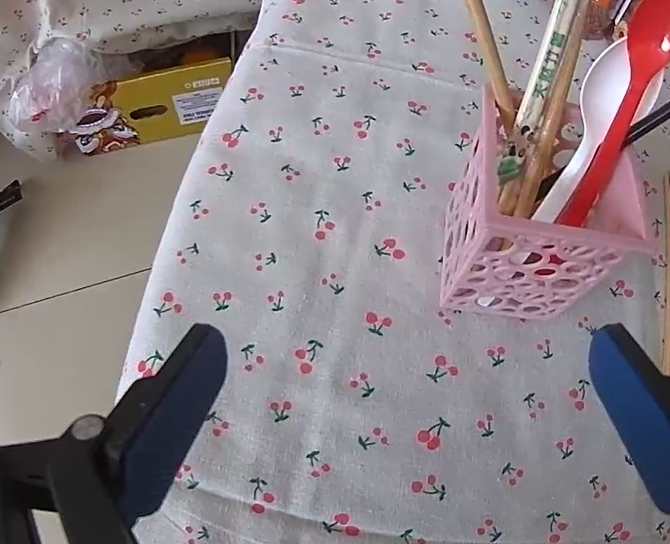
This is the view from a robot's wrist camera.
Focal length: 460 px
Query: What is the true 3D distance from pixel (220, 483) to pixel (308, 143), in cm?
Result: approximately 20.7 cm
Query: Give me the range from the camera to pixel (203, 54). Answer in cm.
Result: approximately 58.5 cm
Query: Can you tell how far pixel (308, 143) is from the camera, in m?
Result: approximately 0.286 m
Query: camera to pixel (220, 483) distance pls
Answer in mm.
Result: approximately 207 mm
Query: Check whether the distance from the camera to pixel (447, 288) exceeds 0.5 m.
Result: no
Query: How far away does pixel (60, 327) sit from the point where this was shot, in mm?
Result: approximately 550 mm
